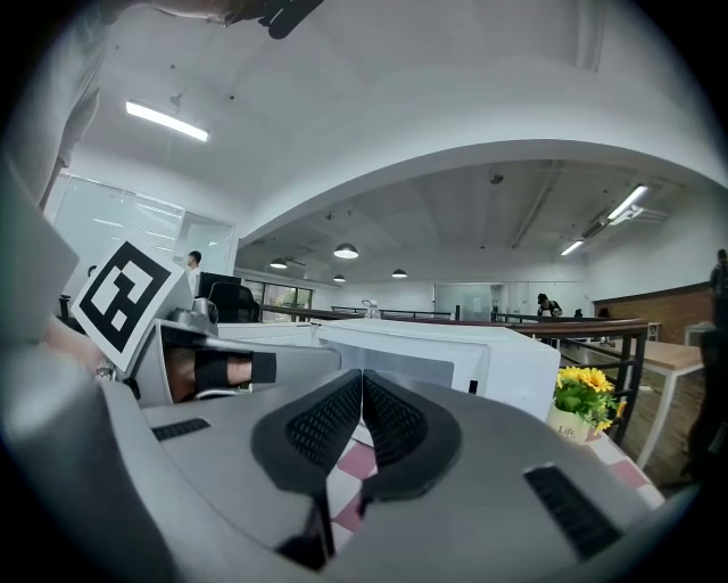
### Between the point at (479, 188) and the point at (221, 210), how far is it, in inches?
Approx. 198.5 inches

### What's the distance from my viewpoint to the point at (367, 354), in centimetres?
Approx. 56.8 centimetres

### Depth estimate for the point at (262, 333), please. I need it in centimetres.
Approx. 27.0 centimetres

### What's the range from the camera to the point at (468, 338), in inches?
Approx. 9.2 inches

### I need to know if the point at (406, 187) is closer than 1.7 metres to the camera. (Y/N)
N

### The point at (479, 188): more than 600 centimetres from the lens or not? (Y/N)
N

